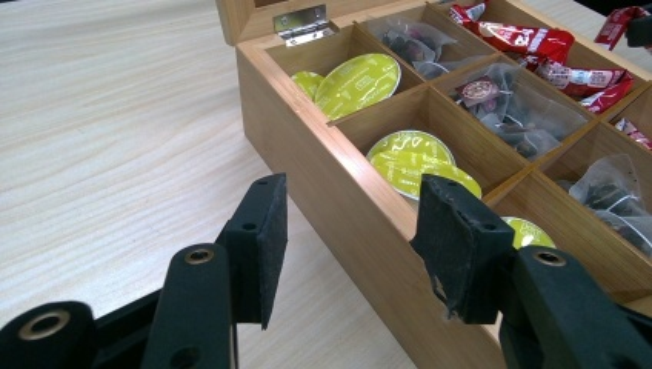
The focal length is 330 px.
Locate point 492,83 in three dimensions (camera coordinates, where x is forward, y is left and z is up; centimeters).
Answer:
(19.6, -9.8, 6.0)

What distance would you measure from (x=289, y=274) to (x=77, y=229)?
0.13 metres

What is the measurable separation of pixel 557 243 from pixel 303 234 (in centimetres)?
13.4

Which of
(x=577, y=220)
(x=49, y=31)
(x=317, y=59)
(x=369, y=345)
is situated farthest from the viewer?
(x=49, y=31)

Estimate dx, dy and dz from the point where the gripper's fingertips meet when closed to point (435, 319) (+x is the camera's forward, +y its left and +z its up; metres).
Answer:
(0.021, -0.035, -0.047)

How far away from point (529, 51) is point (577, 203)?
0.11 meters

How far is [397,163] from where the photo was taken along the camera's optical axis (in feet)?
0.55

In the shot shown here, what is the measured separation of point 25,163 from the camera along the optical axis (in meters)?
0.21

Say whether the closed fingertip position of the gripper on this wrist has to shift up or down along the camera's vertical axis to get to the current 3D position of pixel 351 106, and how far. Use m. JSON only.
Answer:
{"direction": "up", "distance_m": 0.051}

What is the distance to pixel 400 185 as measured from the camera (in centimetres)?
14.6

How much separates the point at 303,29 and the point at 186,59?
13.9cm

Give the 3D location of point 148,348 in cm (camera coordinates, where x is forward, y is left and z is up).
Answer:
(4.7, 2.5, -2.3)

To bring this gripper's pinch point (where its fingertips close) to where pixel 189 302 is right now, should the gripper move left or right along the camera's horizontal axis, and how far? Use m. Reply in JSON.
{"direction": "left", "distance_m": 0.033}

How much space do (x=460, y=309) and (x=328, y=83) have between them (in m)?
0.16

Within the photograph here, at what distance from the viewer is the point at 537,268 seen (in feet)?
0.21

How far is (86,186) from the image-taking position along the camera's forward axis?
0.21 meters

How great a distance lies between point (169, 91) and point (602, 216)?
0.975ft

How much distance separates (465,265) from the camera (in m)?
0.07

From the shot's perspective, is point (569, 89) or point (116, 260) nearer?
point (116, 260)

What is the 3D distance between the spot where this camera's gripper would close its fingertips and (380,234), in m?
0.04

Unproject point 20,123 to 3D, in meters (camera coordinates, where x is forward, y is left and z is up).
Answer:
(0.232, 0.214, 0.043)

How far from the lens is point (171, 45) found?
0.30 m

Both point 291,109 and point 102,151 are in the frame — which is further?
point 102,151

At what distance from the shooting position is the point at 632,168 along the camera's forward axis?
0.592 ft

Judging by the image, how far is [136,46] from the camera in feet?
0.97

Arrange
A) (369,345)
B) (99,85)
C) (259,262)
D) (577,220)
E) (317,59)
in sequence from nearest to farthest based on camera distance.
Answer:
1. (259,262)
2. (577,220)
3. (369,345)
4. (317,59)
5. (99,85)

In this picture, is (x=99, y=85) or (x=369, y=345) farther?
(x=99, y=85)
